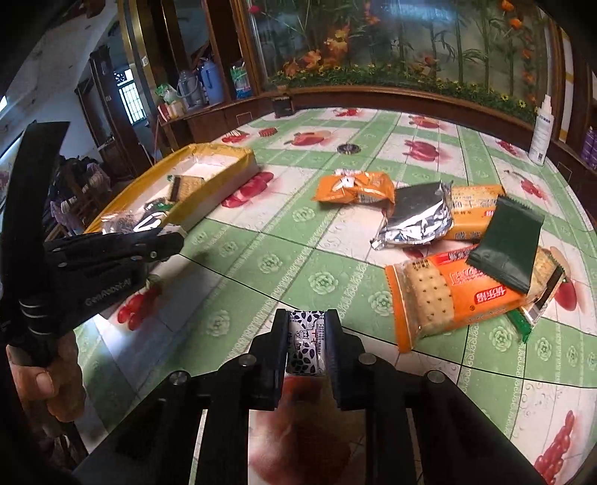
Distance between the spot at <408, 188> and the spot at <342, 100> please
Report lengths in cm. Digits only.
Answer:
114.9
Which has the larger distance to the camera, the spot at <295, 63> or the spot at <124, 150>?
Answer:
spot at <124, 150>
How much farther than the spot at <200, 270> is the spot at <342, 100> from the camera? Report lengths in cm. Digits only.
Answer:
82.5
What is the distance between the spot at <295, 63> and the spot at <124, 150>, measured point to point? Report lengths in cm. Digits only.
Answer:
315.6
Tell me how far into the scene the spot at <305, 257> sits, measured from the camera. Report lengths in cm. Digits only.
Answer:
19.7
